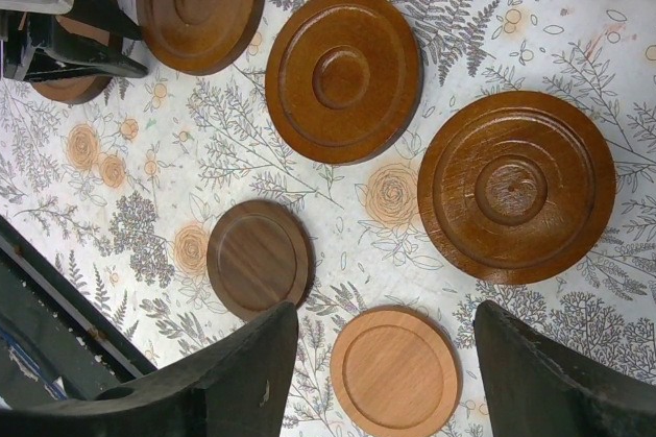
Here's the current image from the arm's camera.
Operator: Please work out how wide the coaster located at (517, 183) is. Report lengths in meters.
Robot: ~0.108 m
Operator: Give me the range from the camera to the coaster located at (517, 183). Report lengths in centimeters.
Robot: ~25.8 cm
